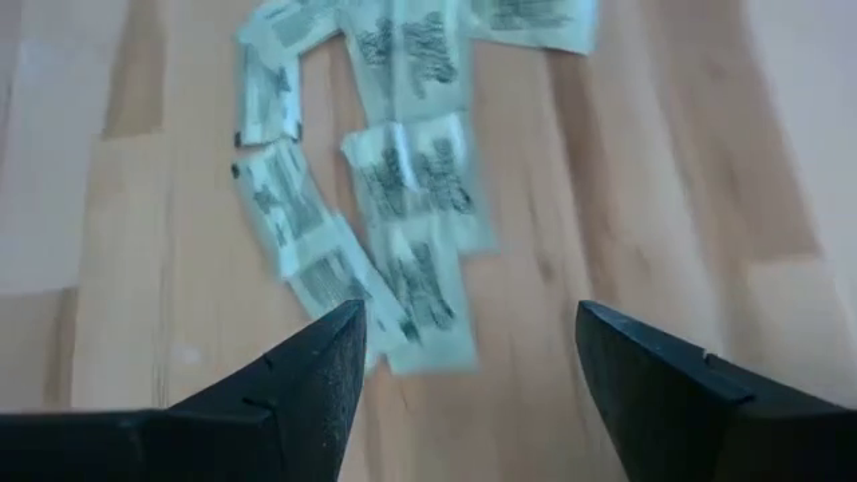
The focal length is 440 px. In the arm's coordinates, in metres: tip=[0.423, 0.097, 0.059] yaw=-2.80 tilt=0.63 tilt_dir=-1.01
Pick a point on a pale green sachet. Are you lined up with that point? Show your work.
Pale green sachet: at (542, 24)
Spot straight below the gripper: (489, 330)
Error right in the image ~ 0.028 m
Error up in the image ~ 0.135 m
Image right, in the arm's axes = (cos(yaw), sin(yaw)) = (cos(-2.80), sin(-2.80)) = (-0.942, -0.335)
Image up, in the arm's axes = (-sin(yaw), cos(yaw)) = (0.335, -0.942)
Move = error right * image right + error up * image up = 0.028 * (-0.942, -0.335) + 0.135 * (0.335, -0.942) = (0.019, -0.137) m
Goal = tip + move = (0.423, 0.097) + (0.019, -0.137) = (0.442, -0.040) m
Distance to move = sqrt(0.019**2 + (-0.137)**2) = 0.138 m
Lined up (within 0.02 m)? 0.138 >= 0.02, so no
